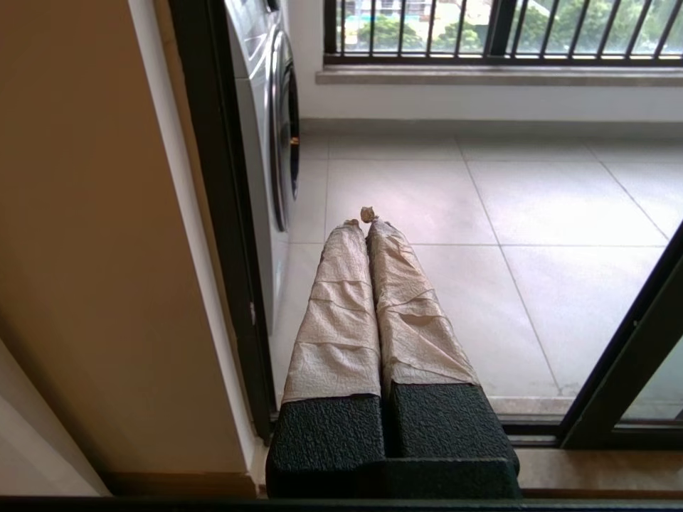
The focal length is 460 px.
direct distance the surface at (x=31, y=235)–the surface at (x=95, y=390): 312 mm.
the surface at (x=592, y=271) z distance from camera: 1399 mm.
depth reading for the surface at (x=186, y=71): 496 mm.
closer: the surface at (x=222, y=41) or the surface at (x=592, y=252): The surface at (x=222, y=41).
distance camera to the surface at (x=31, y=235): 518 mm.
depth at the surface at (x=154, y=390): 728 mm.
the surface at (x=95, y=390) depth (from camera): 716 mm.
